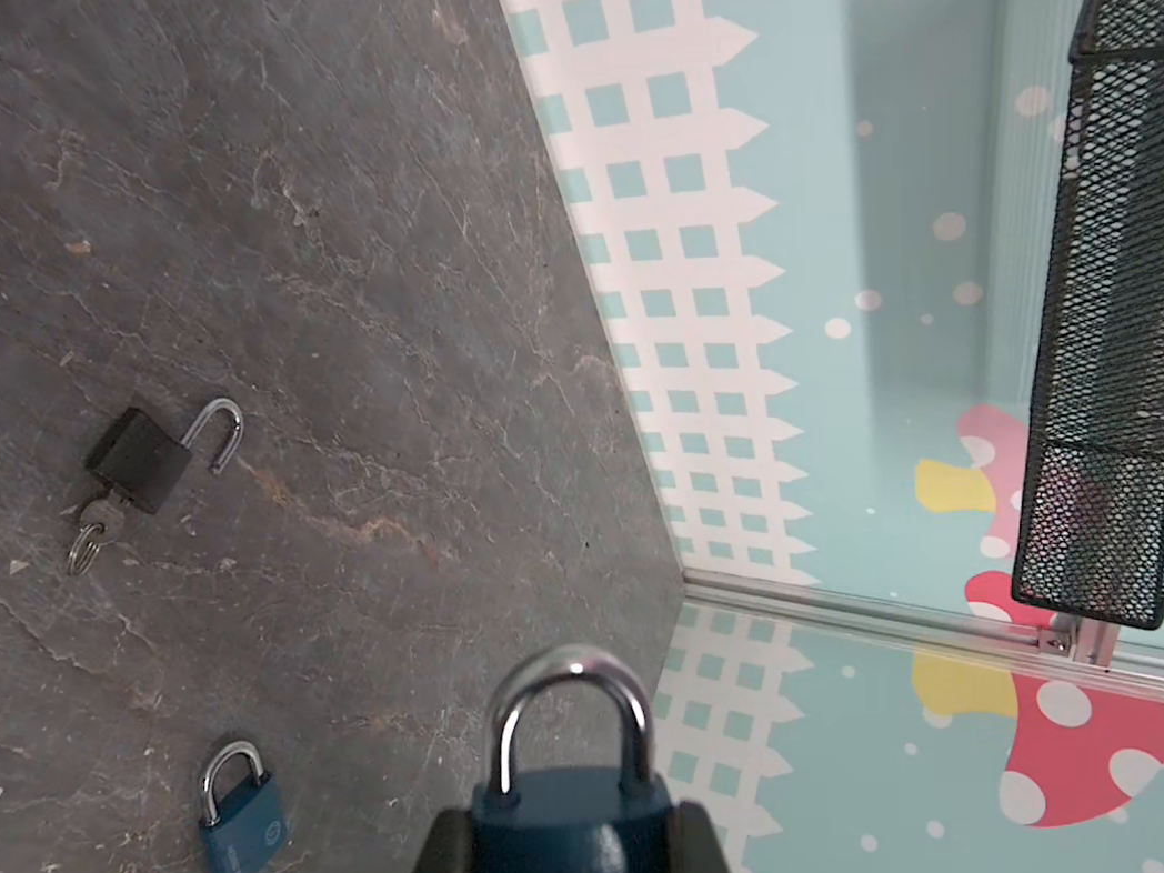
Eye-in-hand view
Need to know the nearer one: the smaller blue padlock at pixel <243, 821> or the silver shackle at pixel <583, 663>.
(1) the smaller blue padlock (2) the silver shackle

(2)

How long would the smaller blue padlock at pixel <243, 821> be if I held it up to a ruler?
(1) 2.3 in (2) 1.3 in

(1)

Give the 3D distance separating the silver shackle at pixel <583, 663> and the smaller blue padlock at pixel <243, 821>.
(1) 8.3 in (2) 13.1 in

(2)

